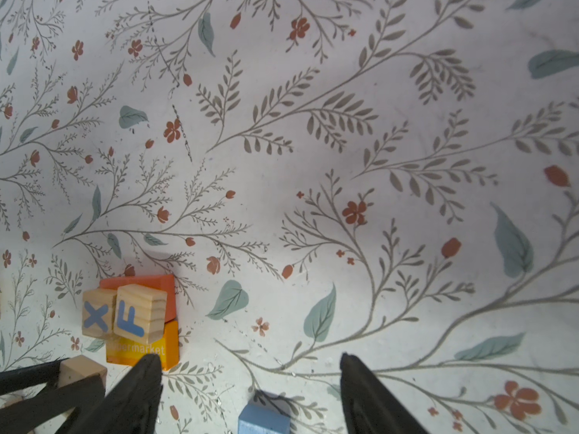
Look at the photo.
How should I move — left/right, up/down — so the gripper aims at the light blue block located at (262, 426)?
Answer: 0.8 centimeters right / 7.7 centimeters down
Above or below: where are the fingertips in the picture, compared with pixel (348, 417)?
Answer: above
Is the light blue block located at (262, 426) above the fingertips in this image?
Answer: no
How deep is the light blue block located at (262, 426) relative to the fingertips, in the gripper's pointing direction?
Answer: around 2.3 centimeters
